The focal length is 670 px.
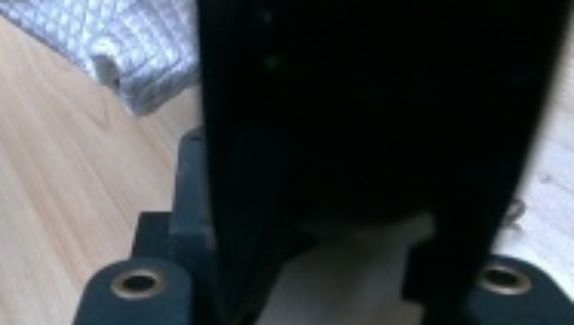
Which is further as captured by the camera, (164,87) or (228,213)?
(164,87)

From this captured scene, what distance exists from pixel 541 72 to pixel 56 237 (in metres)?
0.227

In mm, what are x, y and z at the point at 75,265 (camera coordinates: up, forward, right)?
(-37, 237, -77)

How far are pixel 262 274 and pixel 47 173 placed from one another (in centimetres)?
22.7

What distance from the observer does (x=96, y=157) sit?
0.268 metres

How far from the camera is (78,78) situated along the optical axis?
0.301 meters

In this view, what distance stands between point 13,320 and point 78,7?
14.3cm

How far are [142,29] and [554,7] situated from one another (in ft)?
0.282

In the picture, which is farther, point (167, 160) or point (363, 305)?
point (167, 160)

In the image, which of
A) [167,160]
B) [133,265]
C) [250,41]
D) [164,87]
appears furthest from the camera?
[167,160]

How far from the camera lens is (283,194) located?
5.4 cm

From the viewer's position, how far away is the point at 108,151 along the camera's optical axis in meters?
0.269

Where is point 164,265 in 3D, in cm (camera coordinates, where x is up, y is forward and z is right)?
(-1.2, 7.8, -1.5)

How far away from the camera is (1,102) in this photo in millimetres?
299

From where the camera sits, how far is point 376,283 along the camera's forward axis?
6.2 centimetres

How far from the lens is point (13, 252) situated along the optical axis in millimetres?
245

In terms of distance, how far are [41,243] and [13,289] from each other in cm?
2.0

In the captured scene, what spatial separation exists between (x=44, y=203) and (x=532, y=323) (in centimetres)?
22.1

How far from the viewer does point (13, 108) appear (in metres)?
0.295

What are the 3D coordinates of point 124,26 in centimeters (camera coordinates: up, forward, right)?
(2.5, 11.8, -3.0)

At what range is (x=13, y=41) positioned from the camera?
325 millimetres

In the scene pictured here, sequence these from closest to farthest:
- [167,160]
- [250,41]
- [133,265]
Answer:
[250,41], [133,265], [167,160]
